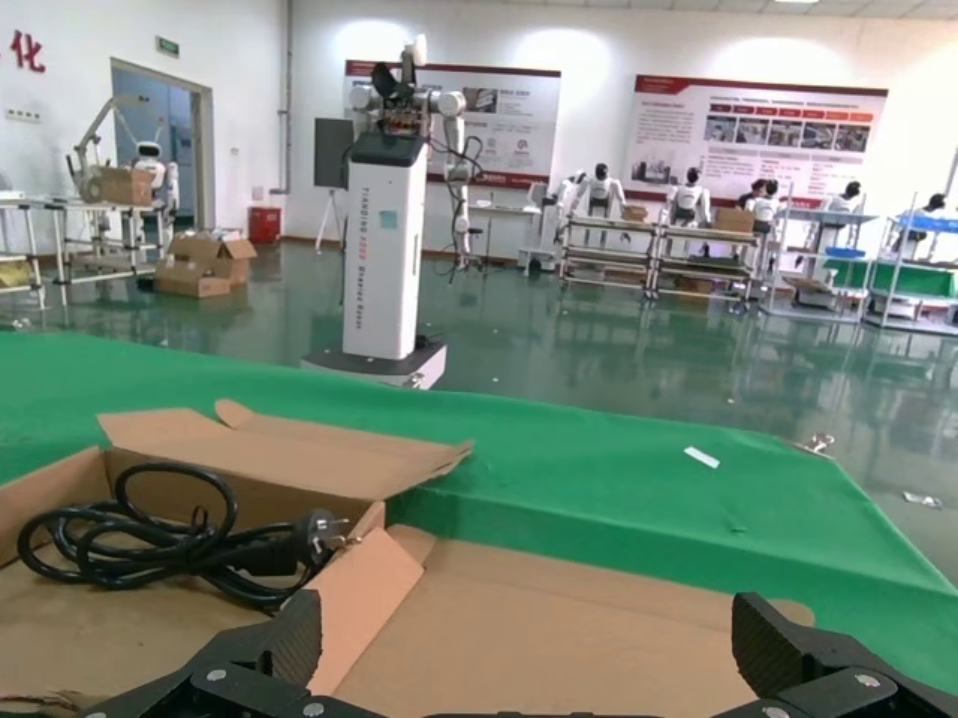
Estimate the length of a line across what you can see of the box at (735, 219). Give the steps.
True span ≈ 35.4 cm
Endpoints: (715, 217), (754, 222)
Span in the image = √((754 - 715)² + (222 - 217)²) = 39 px
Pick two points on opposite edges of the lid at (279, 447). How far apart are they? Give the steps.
True span ≈ 31.5 cm
Endpoints: (99, 416), (437, 475)
Span in the image = √((437 - 99)² + (475 - 416)²) = 343 px
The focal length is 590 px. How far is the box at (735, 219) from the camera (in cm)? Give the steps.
Depth = focal length · true span / span in the image = 590 · 35.4 / 39 = 535.5 cm
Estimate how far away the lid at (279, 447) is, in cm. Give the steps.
Depth = focal length · true span / span in the image = 590 · 31.5 / 343 = 54.2 cm
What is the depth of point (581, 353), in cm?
395.1
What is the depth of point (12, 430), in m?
0.608
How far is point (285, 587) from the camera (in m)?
0.396
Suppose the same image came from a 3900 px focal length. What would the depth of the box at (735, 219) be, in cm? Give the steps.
Depth = focal length · true span / span in the image = 3900 · 35.4 / 39 = 3540.0 cm
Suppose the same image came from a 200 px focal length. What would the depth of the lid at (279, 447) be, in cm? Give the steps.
Depth = focal length · true span / span in the image = 200 · 31.5 / 343 = 18.4 cm
